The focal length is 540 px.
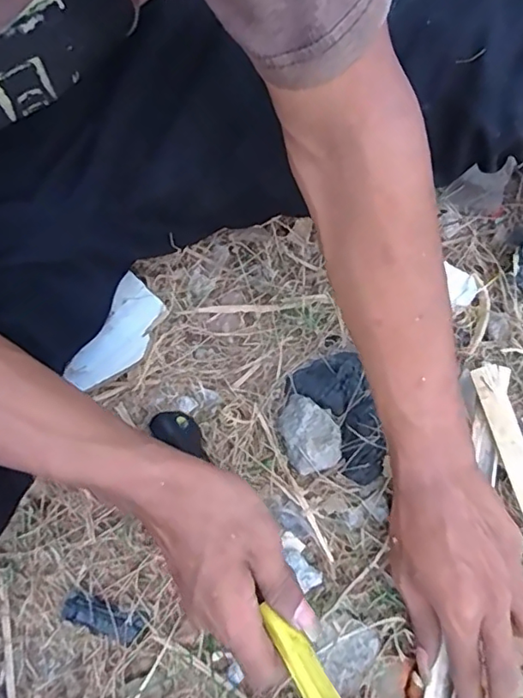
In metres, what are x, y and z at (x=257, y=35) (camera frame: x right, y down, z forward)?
(-0.001, -0.132, 0.218)

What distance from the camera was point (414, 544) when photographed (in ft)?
1.155

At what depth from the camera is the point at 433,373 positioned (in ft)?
1.037

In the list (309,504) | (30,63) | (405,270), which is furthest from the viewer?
(309,504)

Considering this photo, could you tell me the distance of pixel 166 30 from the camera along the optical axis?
0.335 meters

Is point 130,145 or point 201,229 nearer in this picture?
point 130,145

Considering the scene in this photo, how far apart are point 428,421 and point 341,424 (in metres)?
0.108

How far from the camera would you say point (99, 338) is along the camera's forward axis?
0.452 meters

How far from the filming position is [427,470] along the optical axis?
0.344 meters

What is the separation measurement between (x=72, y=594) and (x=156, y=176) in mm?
295

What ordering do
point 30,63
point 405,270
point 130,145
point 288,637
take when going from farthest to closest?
1. point 130,145
2. point 288,637
3. point 405,270
4. point 30,63

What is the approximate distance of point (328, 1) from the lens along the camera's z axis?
0.204 metres

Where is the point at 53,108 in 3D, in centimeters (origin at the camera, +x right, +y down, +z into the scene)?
(-13.0, -15.2, 34.1)

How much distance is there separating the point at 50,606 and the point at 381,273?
13.01 inches

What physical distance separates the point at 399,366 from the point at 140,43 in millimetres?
259

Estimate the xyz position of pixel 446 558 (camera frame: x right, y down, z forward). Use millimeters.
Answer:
(115, 127, 340)

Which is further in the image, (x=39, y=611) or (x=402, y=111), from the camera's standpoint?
(x=39, y=611)

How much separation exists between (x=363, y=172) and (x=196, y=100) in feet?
0.515

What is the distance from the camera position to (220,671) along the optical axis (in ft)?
1.292

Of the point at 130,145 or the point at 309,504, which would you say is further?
the point at 309,504

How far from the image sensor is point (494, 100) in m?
0.330

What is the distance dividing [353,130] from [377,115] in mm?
13

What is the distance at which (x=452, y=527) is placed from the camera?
34.5cm
